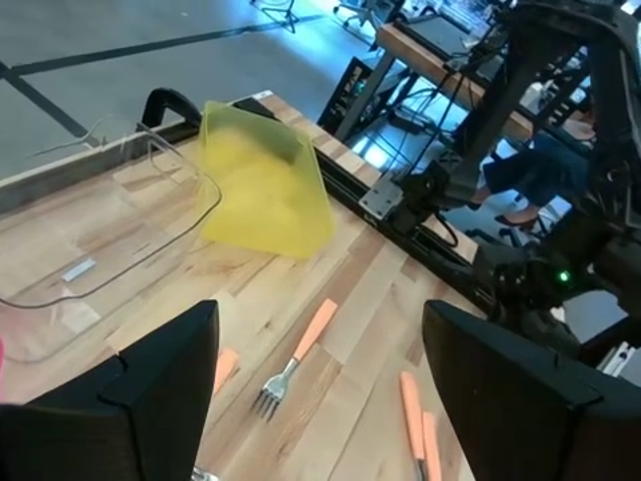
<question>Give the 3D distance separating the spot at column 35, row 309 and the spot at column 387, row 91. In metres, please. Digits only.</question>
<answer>2.864</answer>
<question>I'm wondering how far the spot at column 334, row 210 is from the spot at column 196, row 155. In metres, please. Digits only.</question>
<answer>0.248</answer>
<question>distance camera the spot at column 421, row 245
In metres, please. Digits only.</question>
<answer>0.773</answer>
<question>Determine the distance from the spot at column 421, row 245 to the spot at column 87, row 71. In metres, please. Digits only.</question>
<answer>2.077</answer>
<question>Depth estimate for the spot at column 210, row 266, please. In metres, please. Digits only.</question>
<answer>0.536</answer>
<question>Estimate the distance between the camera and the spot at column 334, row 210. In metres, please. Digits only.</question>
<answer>0.755</answer>
